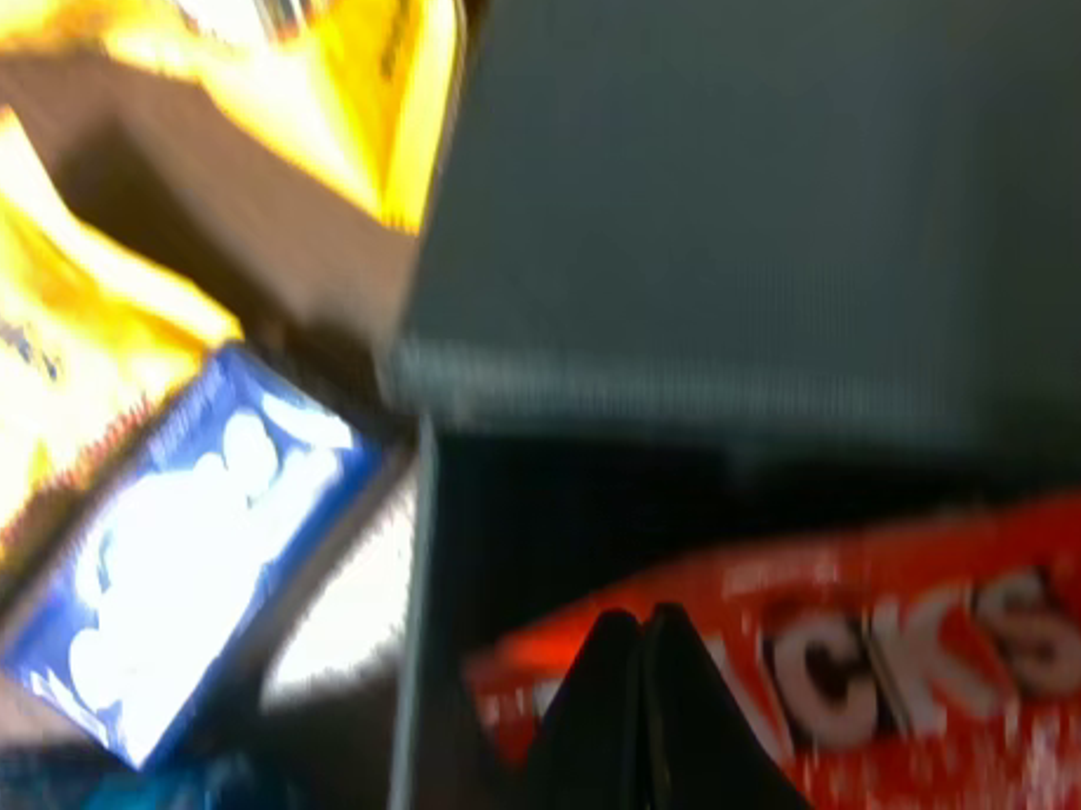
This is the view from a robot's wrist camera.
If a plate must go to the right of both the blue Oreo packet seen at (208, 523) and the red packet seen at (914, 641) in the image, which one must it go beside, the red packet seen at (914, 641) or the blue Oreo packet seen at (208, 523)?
The red packet.
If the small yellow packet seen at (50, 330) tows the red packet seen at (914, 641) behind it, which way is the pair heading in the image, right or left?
Left.
